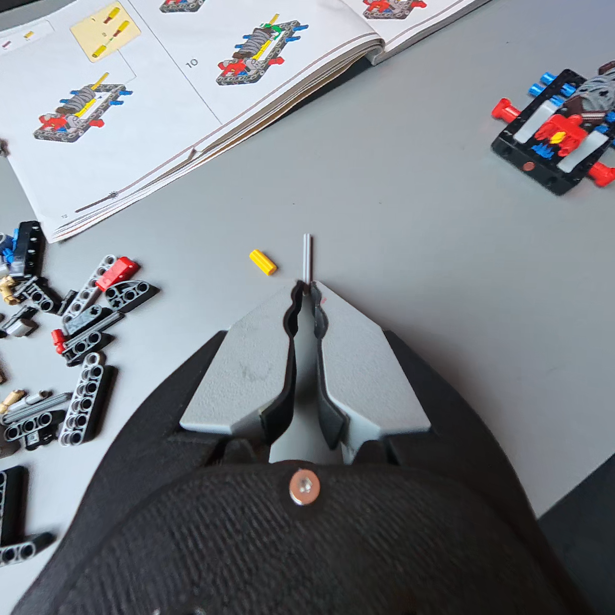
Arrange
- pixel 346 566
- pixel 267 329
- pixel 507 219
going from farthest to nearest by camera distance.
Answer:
pixel 507 219, pixel 267 329, pixel 346 566

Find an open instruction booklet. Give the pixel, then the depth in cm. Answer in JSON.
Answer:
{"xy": [133, 100], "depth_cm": 18.5}

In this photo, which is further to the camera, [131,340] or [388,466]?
[131,340]

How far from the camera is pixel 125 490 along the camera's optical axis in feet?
0.173

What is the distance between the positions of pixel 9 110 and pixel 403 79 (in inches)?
11.31

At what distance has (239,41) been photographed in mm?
188

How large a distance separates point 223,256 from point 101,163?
10.9 cm

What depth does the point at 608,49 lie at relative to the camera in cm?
19.6

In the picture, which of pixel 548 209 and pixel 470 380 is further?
pixel 548 209

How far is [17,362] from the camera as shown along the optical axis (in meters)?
0.145

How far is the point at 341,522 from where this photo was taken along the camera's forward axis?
45 mm

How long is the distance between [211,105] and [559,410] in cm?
28.3

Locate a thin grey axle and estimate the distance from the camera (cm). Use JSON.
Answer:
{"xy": [307, 254], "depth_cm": 15.5}

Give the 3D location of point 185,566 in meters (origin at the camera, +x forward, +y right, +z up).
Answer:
(0.041, -0.019, -0.041)

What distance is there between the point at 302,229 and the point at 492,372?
0.138 metres

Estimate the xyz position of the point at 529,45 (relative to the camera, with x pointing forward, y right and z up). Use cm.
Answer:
(19.8, 17.0, 20.0)

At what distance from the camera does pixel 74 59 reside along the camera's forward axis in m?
0.196

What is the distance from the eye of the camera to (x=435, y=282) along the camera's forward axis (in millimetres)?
155

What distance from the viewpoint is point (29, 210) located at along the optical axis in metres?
0.167
